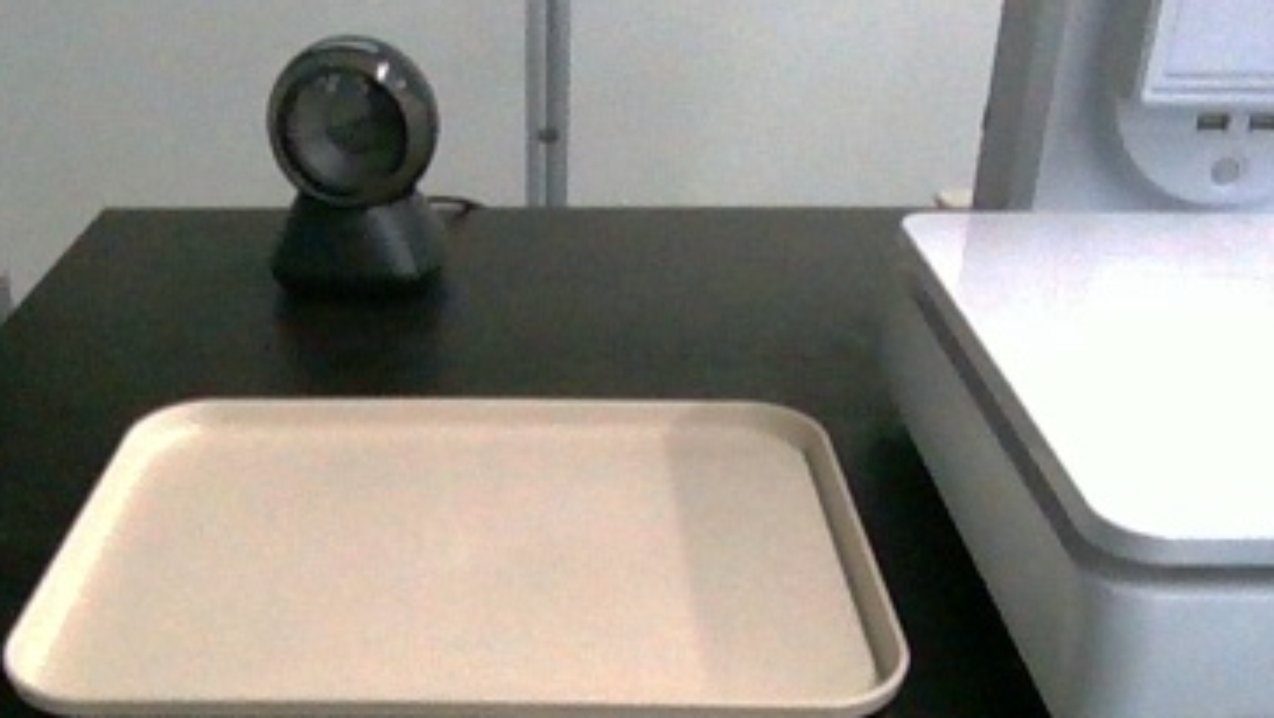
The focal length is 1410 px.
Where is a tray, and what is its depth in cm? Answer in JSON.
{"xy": [603, 562], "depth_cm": 53.2}
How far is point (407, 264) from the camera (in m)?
0.775
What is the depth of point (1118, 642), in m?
0.398
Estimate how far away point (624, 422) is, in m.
0.625
